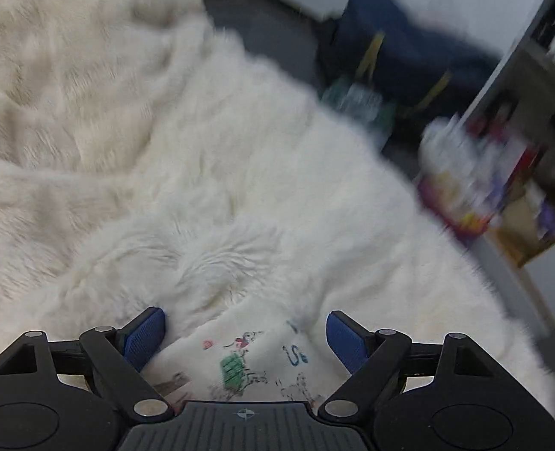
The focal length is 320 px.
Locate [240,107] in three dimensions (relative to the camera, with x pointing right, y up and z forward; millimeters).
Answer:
(-29, 99, 257)

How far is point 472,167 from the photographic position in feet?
2.339

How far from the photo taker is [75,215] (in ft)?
0.606

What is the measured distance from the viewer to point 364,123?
0.912m

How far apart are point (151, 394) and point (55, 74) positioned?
0.975 ft

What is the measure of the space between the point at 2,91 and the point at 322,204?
30.7cm

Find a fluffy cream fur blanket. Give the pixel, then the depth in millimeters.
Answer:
(129,128), 239 millimeters

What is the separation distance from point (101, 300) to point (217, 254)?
0.235ft

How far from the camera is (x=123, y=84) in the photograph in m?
0.239

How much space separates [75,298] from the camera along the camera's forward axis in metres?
0.145

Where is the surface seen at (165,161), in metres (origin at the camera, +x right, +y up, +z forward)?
(-0.084, 0.049, 0.232)

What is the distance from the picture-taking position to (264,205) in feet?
0.712

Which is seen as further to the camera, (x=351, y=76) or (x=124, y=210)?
(x=351, y=76)

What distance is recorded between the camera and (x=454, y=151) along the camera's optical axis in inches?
27.60

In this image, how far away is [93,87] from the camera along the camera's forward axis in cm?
23.2

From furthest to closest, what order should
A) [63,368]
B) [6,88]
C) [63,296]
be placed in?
[6,88] > [63,296] > [63,368]

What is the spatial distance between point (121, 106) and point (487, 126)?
3.707ft

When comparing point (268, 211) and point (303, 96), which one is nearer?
point (268, 211)
